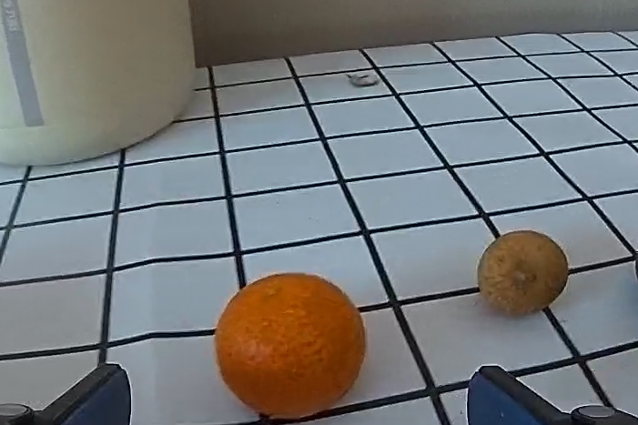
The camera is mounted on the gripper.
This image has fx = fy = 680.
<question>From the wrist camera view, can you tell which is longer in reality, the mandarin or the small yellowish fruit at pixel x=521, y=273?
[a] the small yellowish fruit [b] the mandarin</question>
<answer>b</answer>
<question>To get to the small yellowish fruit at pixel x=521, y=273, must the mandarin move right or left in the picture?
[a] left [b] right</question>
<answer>b</answer>
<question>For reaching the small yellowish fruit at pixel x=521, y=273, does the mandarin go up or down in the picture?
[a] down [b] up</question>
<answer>b</answer>
